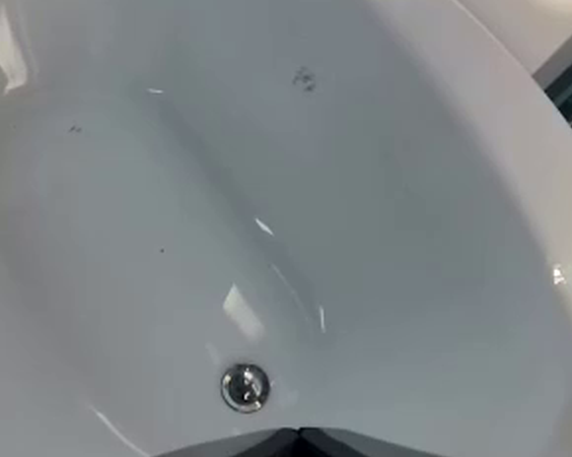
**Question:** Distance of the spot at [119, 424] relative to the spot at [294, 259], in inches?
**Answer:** 13.3in

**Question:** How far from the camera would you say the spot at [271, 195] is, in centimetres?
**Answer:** 47.8cm

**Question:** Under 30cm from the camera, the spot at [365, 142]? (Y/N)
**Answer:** N

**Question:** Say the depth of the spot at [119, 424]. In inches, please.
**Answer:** 11.9in

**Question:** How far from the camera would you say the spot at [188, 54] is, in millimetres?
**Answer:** 526mm

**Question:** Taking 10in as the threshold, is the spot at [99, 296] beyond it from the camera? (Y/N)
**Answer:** Y

